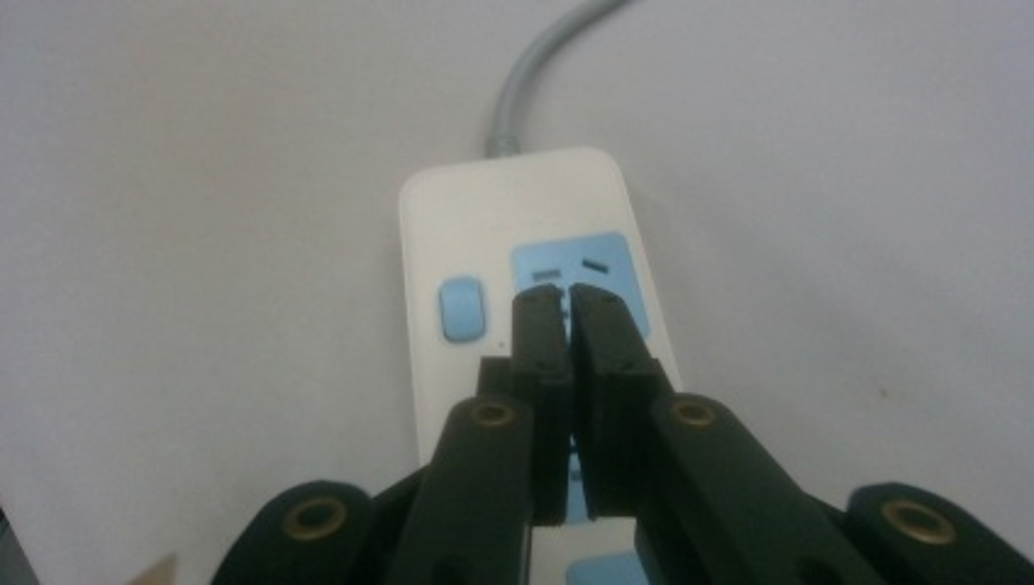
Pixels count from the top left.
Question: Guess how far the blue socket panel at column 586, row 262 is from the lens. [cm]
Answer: 15.2 cm

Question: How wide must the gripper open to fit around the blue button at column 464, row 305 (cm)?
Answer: 1.2 cm

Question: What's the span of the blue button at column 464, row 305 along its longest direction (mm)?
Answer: 19 mm

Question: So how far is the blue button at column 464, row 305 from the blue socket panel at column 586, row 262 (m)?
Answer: 0.037 m

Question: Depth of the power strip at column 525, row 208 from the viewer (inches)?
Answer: 6.3 in

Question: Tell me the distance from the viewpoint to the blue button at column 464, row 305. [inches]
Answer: 5.7 in

